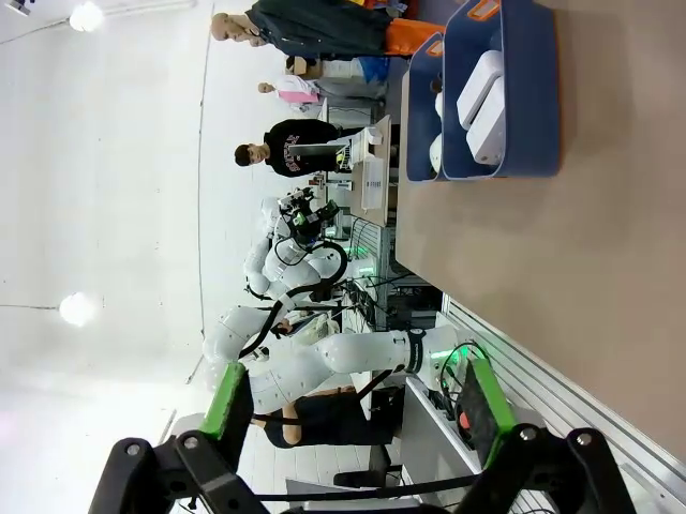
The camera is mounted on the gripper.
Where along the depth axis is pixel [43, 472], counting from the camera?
240.3 centimetres
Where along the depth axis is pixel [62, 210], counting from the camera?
391.7 centimetres
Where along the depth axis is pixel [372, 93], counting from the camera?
647.6 centimetres
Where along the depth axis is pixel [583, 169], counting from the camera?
39.8 centimetres
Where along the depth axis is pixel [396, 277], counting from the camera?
224.6 centimetres
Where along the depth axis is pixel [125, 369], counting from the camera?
432.6 centimetres
